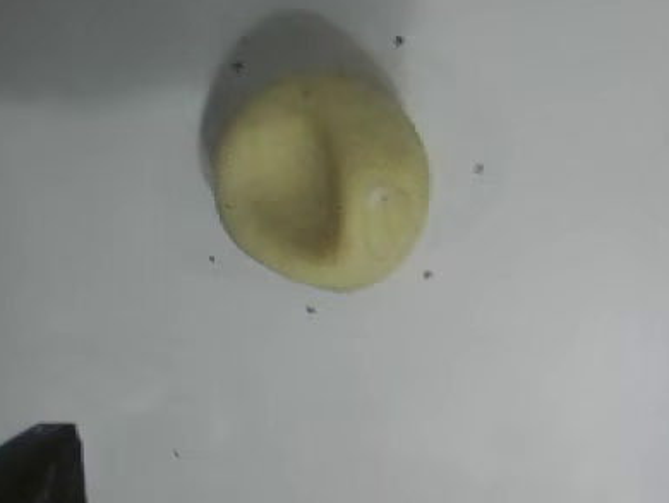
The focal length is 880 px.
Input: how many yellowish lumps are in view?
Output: Just one
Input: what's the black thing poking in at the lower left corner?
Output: It's probably the tip of the gripper's finger.
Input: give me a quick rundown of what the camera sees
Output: A pale yellow, rounded lump with a dent in it sits on a plain white surface. Small dark marks are scattered around it, and there is a shadow along its upper side. A dark shape pokes in at the bottom-left corner.
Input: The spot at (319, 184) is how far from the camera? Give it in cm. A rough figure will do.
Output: 23
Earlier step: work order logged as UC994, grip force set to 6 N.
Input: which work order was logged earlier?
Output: The work order logged was UC994.
